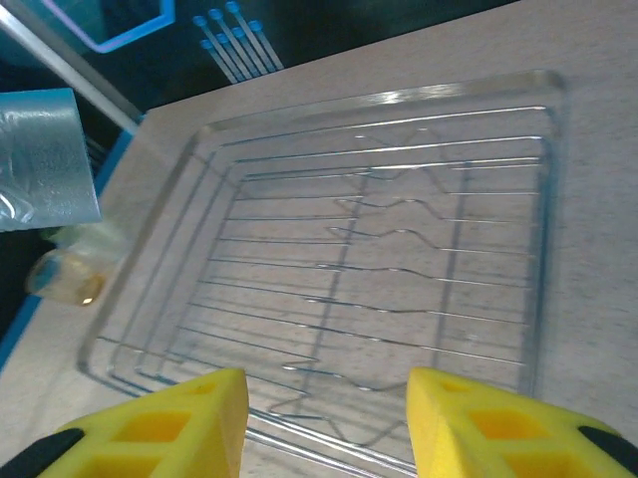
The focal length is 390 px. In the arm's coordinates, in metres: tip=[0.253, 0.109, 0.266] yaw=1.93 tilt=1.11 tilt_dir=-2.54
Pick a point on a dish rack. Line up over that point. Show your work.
Dish rack: at (333, 246)
Where the gripper would land: (479, 466)
Offset right in the image ~ -0.110 m
Offset up in the image ~ 0.224 m
Image right, in the arm's axes = (cos(yaw), sin(yaw)) = (cos(1.93), sin(1.93)) = (-0.352, 0.936)
Image up, in the arm's axes = (-sin(yaw), cos(yaw)) = (-0.936, -0.352)
Move = offset right * image right + offset up * image up = -0.110 * (-0.352, 0.936) + 0.224 * (-0.936, -0.352) = (-0.171, -0.182) m
Target = tip + move = (0.253, 0.109) + (-0.171, -0.182) = (0.082, -0.073) m
Distance to move = sqrt((-0.171)**2 + (-0.182)**2) = 0.250 m
Already lined up (within 0.02 m)? 0.250 >= 0.02, so no
